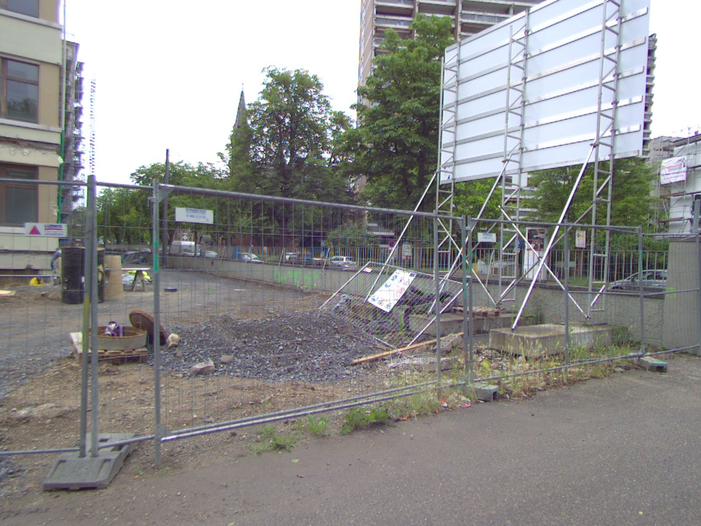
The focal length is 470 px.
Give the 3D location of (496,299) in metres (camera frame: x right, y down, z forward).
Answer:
(3.21, 0.78, 10.39)

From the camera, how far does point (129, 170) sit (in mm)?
54820

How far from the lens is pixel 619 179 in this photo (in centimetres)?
3024

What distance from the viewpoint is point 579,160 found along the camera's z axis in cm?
938

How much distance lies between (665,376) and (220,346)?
601 centimetres

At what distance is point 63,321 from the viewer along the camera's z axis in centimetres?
936

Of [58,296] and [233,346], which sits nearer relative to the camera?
[233,346]

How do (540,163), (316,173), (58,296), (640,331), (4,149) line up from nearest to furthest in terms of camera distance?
(640,331) → (540,163) → (58,296) → (4,149) → (316,173)

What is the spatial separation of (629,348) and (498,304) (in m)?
3.34

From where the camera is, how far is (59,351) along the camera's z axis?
21.6 feet

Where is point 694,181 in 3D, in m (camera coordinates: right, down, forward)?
(27.67, -6.30, 38.69)

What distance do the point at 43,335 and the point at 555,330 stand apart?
28.2 feet

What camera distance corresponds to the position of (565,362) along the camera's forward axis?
6.27 meters

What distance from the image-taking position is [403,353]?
7.76 m

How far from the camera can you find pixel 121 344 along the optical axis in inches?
229

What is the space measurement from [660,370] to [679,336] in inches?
76.6

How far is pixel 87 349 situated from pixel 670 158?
4605 cm

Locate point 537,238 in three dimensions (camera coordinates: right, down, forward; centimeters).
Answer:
(1301, -164, 3301)

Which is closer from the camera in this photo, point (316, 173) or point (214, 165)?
point (316, 173)

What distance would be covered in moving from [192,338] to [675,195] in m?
45.5

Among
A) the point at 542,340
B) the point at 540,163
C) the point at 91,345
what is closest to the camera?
the point at 91,345

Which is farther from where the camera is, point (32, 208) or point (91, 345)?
point (32, 208)

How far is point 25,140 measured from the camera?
19073 mm
